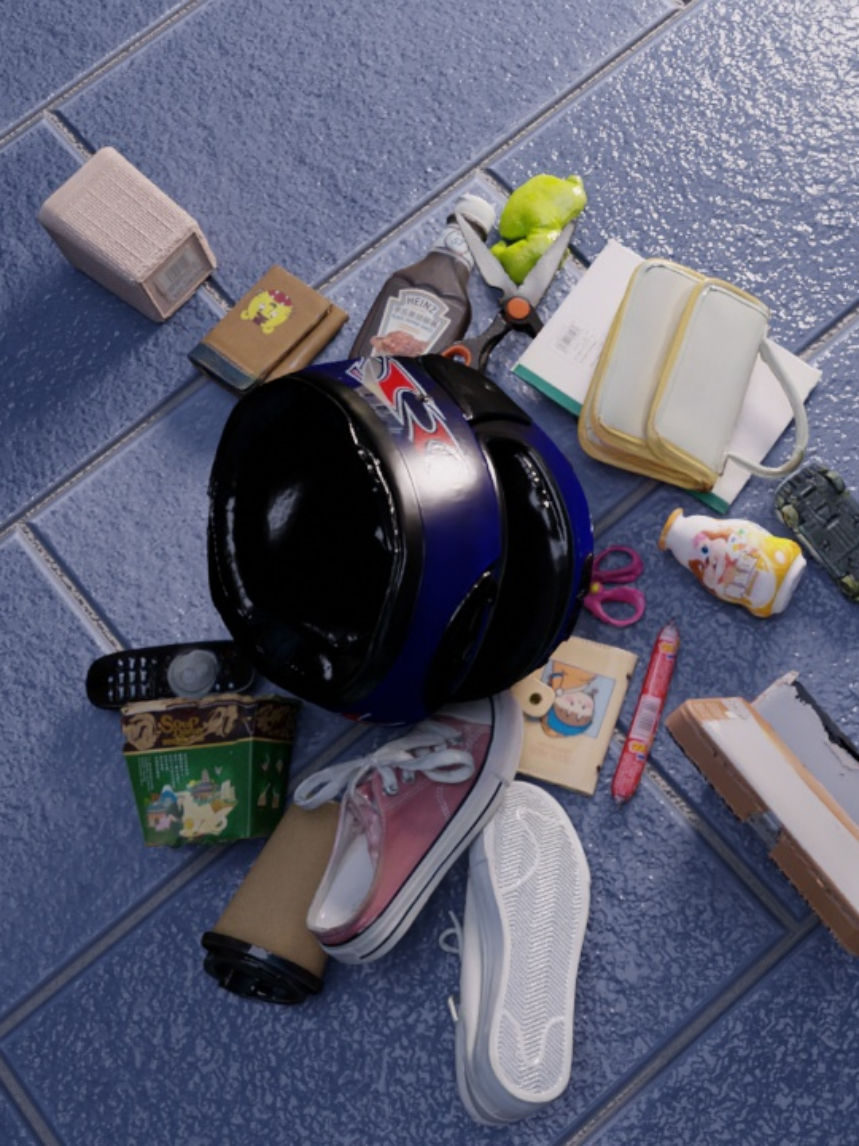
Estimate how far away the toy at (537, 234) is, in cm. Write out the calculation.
Opposite edges: (576, 175), (499, 263)
Actual size parallel to the image plane ≈ 10.0 cm
Size in the image = sqrt((576 - 499)^2 + (263 - 175)^2) = 117 px
Focal length ≈ 1460 px
Distance = focal length * actual size / size in the image = 1460 * 10.0 / 117 = 124.8 cm
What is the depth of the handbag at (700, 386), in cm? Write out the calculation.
Opposite edges: (594, 365), (809, 436)
Actual size parallel to the image plane ≈ 17.8 cm
Size in the image = sqrt((809 - 594)^2 + (436 - 365)^2) = 226 px
Distance = focal length * actual size / size in the image = 1460 * 17.8 / 226 = 115.0 cm
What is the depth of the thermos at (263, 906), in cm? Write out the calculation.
Opposite edges: (292, 805), (276, 1004)
Actual size parallel to the image plane ≈ 14.3 cm
Size in the image = sqrt((292 - 276)^2 + (1004 - 805)^2) = 200 px
Distance = focal length * actual size / size in the image = 1460 * 14.3 / 200 = 104.4 cm
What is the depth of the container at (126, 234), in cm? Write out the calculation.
Opposite edges: (64, 182), (193, 294)
Actual size parallel to the image plane ≈ 14.6 cm
Size in the image = sqrt((193 - 64)^2 + (294 - 182)^2) = 171 px
Distance = focal length * actual size / size in the image = 1460 * 14.6 / 171 = 124.7 cm
